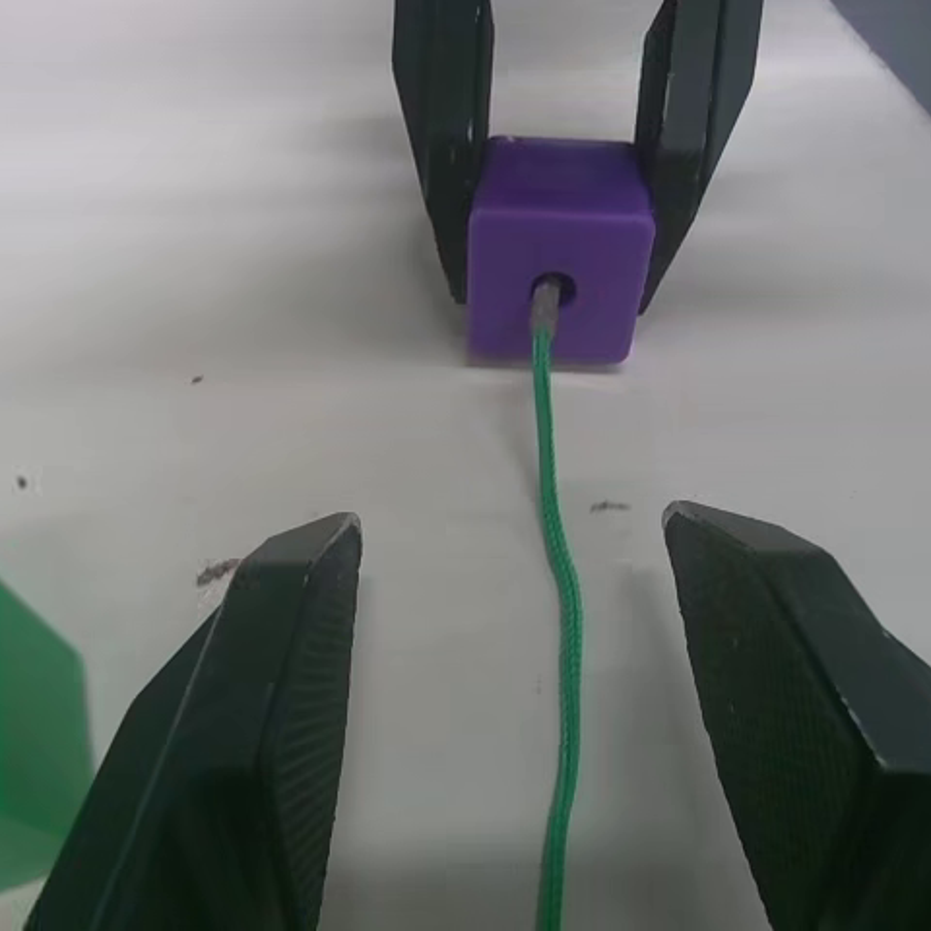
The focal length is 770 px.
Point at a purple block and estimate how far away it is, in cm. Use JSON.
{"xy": [559, 208], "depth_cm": 12.1}
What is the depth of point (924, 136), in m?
0.184
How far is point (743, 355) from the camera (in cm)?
14.1
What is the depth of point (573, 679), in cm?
10.5
